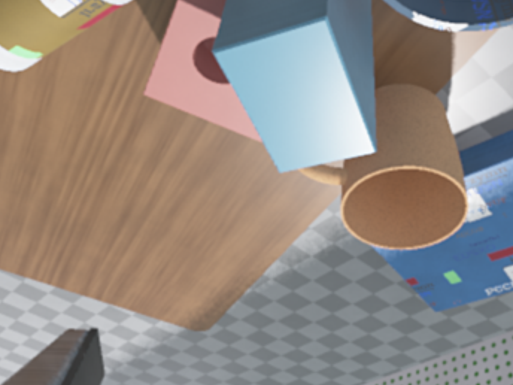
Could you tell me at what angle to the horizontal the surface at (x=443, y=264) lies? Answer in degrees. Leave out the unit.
0
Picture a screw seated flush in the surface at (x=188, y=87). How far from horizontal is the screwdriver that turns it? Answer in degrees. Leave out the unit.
90
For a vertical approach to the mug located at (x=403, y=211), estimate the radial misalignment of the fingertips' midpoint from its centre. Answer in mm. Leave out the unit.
157
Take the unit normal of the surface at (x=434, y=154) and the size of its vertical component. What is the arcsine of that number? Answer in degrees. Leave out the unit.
1
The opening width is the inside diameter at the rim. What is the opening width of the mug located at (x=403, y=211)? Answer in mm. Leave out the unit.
68
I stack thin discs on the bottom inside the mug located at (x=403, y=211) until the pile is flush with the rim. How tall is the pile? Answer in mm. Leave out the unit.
72
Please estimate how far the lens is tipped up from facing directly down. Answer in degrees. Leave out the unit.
48
